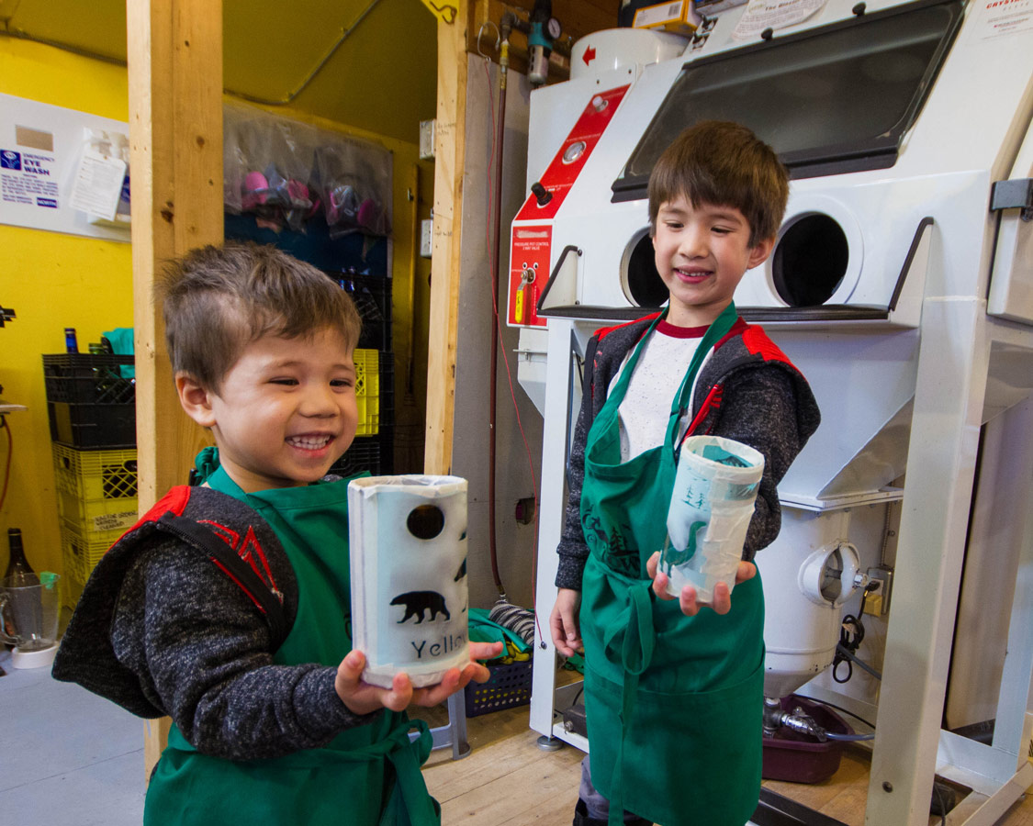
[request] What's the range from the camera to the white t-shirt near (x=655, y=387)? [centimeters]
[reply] 140.9 centimeters.
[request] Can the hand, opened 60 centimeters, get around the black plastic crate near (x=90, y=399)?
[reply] Yep.
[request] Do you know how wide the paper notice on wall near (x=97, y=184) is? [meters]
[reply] 0.184 meters.
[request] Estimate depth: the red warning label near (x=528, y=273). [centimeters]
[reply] 213.0 centimeters.
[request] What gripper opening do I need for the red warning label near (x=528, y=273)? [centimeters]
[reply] 9.0 centimeters.
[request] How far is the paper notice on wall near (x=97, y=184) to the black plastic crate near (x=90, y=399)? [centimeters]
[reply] 70.5 centimeters.
